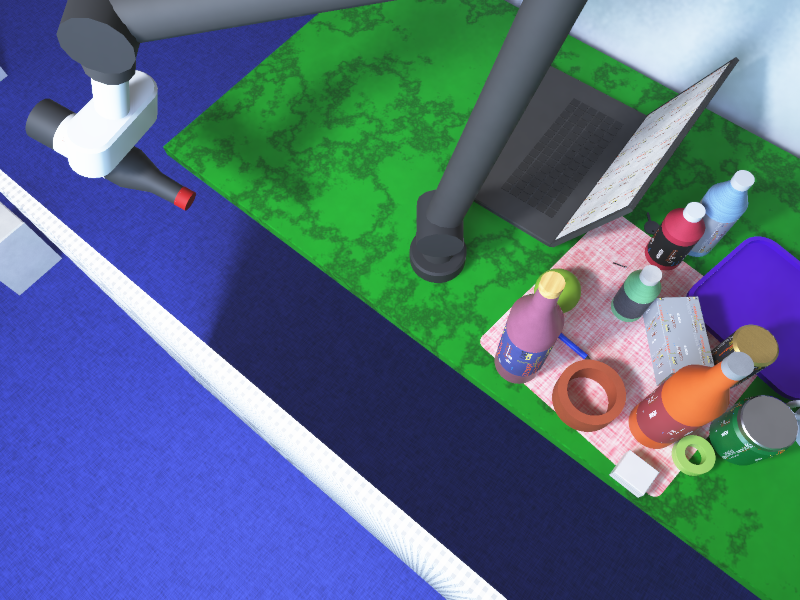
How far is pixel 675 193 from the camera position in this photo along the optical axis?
1.194 metres

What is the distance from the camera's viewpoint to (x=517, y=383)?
1.049 metres

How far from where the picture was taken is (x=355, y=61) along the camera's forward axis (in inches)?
52.95

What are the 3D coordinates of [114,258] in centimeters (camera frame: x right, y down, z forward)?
(-96.1, -14.0, 216.1)

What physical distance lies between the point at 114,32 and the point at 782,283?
1.083 meters

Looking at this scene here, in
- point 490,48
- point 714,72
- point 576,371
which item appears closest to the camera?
point 576,371

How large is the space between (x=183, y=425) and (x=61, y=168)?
1.101 metres

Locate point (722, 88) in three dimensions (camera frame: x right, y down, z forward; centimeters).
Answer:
(62.9, -41.3, 125.3)

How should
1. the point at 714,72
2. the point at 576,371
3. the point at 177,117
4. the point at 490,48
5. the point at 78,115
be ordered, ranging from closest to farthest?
1. the point at 78,115
2. the point at 576,371
3. the point at 714,72
4. the point at 490,48
5. the point at 177,117

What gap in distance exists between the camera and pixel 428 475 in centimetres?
184.6

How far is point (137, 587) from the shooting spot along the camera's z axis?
5.708 ft

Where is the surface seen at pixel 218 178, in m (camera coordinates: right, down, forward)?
(-0.348, -0.233, 1.230)

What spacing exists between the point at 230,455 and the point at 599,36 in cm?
146.3

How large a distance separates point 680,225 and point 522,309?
1.153 ft

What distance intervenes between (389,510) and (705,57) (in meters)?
1.045

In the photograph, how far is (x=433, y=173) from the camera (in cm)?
122.4

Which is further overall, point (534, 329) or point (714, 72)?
point (714, 72)

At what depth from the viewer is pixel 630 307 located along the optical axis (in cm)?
104.2

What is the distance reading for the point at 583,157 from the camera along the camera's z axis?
121.8 cm

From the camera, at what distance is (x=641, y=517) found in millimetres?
1786

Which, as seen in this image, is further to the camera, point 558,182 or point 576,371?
point 558,182

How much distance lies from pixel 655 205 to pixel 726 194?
18.7cm

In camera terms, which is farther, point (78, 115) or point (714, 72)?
point (714, 72)
